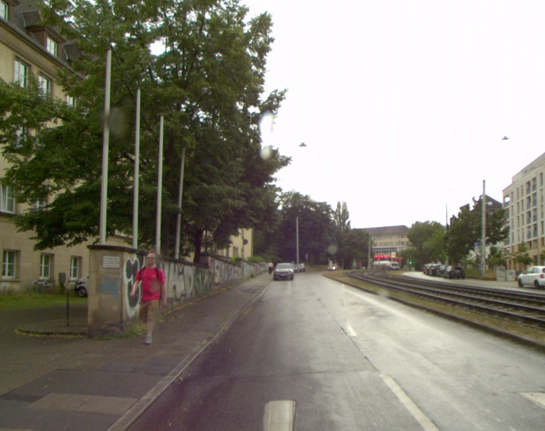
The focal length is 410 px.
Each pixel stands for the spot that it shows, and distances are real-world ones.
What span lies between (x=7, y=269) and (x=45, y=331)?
683 inches

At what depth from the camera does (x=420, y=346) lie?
25.8 ft

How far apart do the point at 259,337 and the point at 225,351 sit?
1421 mm

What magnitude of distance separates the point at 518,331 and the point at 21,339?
1105 cm

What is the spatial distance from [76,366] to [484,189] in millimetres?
46806

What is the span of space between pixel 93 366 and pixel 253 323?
17.4 ft

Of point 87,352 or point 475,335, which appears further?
point 475,335

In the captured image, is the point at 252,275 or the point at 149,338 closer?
the point at 149,338

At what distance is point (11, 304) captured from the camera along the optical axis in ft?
67.0

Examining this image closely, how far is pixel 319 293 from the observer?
22503 mm

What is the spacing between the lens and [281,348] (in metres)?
8.11

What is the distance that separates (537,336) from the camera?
320 inches

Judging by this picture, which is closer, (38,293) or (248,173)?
(248,173)

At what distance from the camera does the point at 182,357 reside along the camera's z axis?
715cm

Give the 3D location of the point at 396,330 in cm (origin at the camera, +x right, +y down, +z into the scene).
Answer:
(311, 285, 979)

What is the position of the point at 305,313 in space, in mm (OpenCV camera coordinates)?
(1153, 3302, 13466)

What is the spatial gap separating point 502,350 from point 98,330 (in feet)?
25.9

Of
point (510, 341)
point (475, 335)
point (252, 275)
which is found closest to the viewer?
point (510, 341)

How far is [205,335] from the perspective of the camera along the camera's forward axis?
932cm

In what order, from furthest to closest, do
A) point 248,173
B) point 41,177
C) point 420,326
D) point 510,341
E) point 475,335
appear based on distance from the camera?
1. point 248,173
2. point 41,177
3. point 420,326
4. point 475,335
5. point 510,341

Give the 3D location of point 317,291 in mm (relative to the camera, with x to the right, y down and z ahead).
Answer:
(2695, 4468, 23461)

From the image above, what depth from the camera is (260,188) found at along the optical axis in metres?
22.4

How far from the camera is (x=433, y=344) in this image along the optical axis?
793 cm
